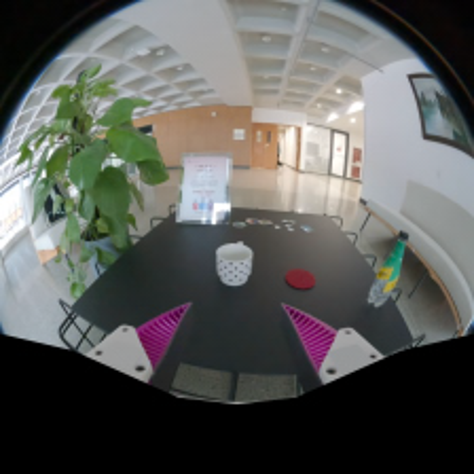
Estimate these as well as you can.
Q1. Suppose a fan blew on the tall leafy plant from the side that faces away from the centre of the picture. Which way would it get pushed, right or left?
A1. Right

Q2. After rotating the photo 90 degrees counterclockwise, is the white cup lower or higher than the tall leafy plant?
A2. Higher

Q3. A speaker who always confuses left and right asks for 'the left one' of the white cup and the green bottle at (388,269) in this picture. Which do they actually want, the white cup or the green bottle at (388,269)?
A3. The green bottle

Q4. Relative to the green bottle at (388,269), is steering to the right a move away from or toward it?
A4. Toward

